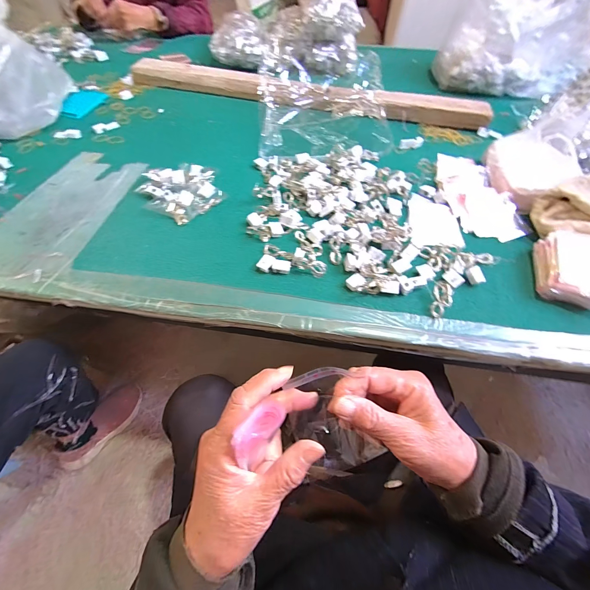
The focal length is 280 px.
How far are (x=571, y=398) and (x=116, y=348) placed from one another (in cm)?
152.9

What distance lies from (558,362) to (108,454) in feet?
3.501

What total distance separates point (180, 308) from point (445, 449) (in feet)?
1.239

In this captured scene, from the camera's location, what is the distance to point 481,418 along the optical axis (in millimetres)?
907

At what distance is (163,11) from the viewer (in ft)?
3.297

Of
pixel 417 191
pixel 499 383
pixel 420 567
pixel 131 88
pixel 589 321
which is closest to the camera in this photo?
pixel 420 567

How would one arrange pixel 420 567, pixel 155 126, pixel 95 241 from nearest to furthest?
pixel 420 567, pixel 95 241, pixel 155 126

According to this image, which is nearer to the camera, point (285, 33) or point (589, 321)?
point (589, 321)

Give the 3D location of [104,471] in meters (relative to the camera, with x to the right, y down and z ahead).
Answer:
(-0.539, 0.499, 0.794)

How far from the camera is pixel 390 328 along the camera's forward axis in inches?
16.81

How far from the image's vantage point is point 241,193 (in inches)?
22.89

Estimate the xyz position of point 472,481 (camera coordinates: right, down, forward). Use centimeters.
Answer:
(13.1, 13.8, 20.8)

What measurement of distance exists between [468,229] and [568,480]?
2.737 ft

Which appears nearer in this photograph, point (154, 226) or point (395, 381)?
point (395, 381)

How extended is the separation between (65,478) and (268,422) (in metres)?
0.947

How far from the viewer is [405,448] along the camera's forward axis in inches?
8.10

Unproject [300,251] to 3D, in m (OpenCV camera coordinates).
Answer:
(0.010, -0.072, 0.466)

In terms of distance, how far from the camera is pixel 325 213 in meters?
0.533

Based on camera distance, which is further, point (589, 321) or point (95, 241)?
point (95, 241)

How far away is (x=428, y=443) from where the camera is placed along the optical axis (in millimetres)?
209

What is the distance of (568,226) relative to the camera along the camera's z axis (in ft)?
1.596

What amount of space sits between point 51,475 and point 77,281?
724 mm

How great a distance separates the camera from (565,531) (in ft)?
0.642
